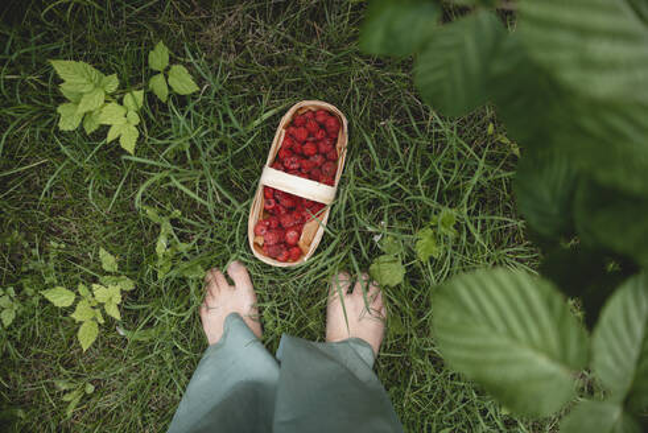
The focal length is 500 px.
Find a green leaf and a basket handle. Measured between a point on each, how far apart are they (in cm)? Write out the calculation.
Green leaf: at (511, 338), depth ≈ 31.8 cm
Basket handle: at (297, 185), depth ≈ 78.7 cm
Difference across the image ≈ 20.6 cm
Depth difference = 78.7 - 31.8 = 46.9 cm
Straight-line distance = √(difference across the image² + depth difference²) = √(20.6² + 46.9²) = 51.2 cm
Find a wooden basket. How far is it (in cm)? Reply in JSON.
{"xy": [298, 185], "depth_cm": 78.7}
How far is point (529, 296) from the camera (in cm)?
31.9
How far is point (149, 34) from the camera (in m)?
0.84
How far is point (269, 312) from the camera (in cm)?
89.7
